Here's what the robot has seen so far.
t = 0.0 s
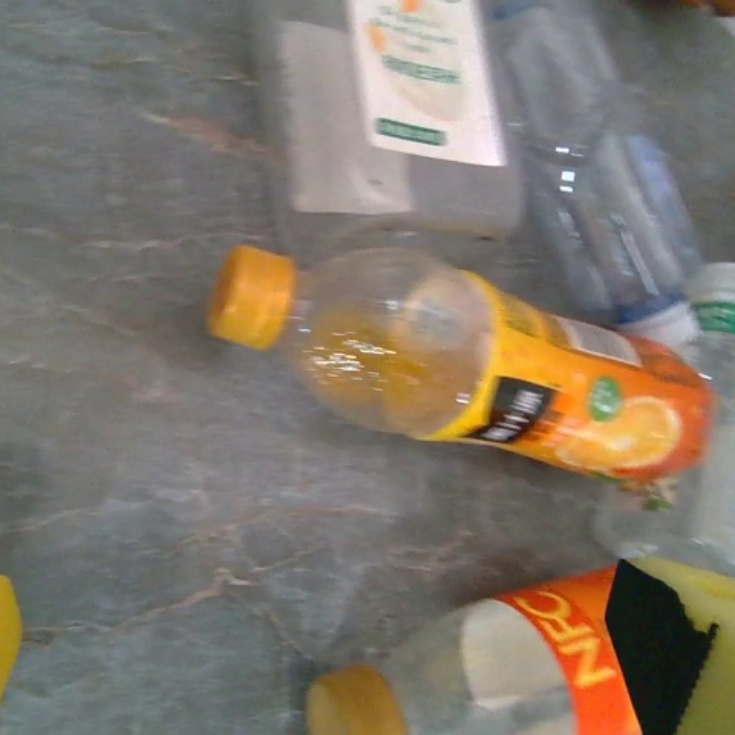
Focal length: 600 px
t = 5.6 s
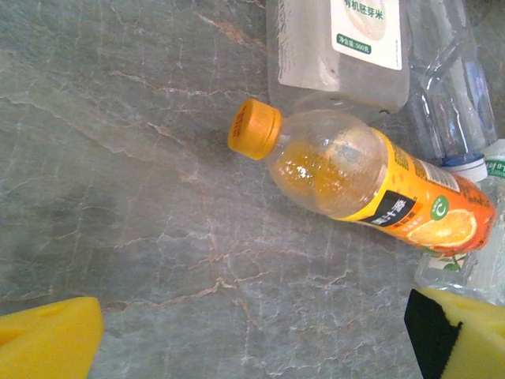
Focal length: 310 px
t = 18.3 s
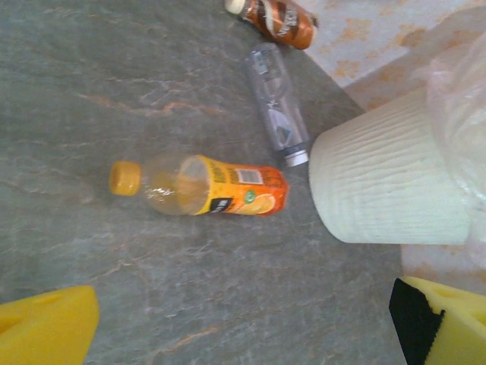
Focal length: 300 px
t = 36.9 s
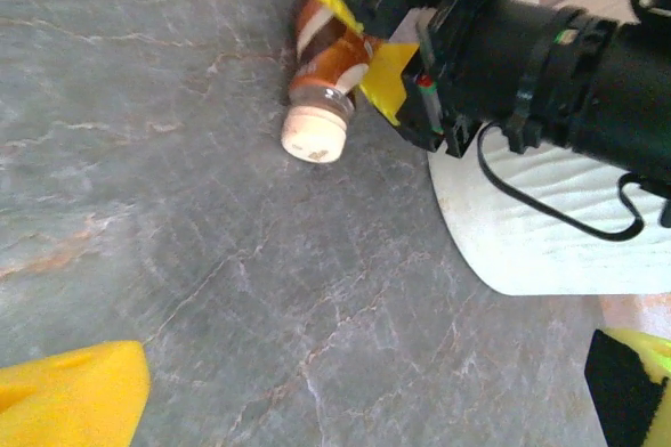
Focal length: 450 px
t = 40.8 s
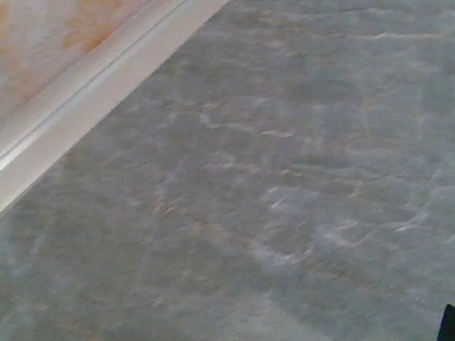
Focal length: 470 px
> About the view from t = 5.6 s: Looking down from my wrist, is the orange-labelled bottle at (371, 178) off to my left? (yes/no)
no
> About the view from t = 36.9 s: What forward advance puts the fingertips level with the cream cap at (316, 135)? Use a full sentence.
Looking down the gripper's axis, the fingertips are behind the cream cap at (316, 135) by 147 millimeters.
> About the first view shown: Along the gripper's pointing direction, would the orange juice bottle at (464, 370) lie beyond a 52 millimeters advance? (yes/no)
yes
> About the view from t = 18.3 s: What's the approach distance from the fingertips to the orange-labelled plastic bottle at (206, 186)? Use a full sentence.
Along where the gripper points, the separation between its tips and the orange-labelled plastic bottle at (206, 186) is 191 millimeters.
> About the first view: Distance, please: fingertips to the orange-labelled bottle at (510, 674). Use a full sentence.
From the fingertips, the distance to the orange-labelled bottle at (510, 674) comes to 132 millimeters.
